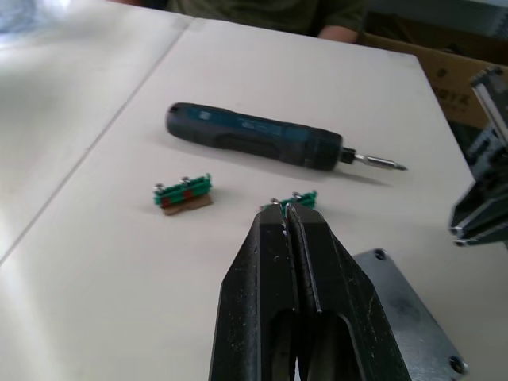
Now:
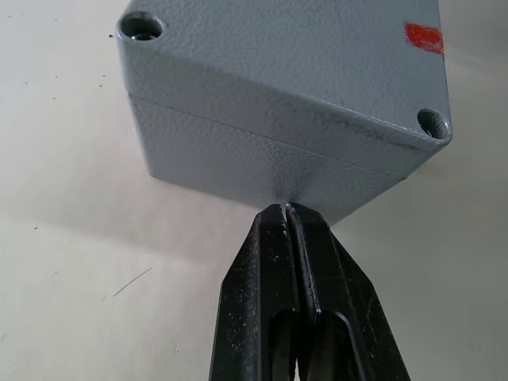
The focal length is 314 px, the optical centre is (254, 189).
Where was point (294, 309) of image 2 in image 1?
on the gripper
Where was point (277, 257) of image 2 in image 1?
on the gripper
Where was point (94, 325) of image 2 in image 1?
out of view
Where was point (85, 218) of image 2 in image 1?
out of view
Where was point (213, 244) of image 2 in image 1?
out of view
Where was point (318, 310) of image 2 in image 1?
on the gripper
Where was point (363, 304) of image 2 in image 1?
on the gripper
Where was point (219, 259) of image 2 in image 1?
out of view
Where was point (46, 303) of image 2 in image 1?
out of view
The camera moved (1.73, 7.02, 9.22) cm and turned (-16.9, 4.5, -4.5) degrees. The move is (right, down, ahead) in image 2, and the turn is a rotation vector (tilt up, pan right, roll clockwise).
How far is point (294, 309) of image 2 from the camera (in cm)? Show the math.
Same point in image 1: it moves with the camera, so can't triangulate
Estimated depth ~ 5.7 cm
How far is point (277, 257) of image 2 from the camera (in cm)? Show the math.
Same point in image 1: it moves with the camera, so can't triangulate
Estimated depth ~ 6.9 cm
